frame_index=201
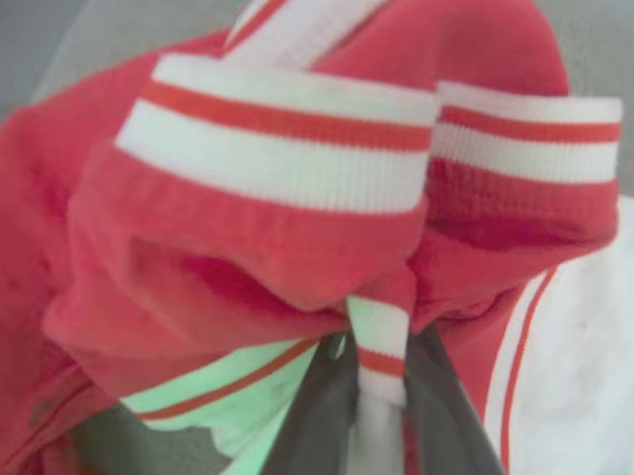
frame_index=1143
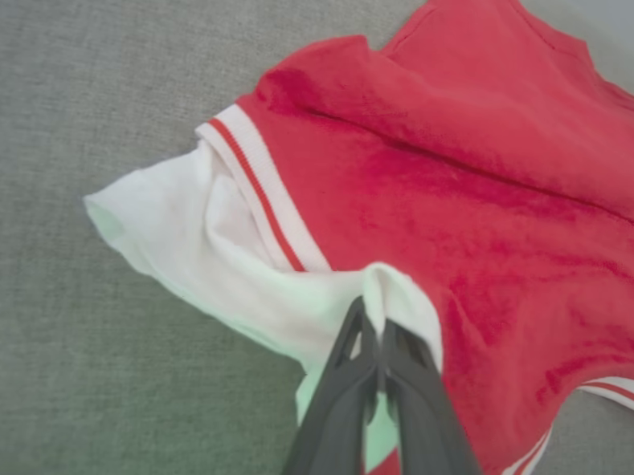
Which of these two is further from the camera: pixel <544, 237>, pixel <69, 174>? pixel <544, 237>
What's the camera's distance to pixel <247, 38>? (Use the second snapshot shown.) about 0.173 m
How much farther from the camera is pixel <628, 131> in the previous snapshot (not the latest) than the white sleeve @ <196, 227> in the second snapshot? 0.034 m
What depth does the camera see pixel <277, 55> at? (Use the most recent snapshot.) about 0.174 m
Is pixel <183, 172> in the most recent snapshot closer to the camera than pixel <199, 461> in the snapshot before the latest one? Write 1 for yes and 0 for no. 1
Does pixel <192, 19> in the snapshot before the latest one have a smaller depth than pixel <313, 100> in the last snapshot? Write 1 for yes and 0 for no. 0
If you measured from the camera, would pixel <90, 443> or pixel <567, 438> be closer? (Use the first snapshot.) pixel <567, 438>
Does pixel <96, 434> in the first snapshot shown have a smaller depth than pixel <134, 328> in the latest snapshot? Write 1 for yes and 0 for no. 0
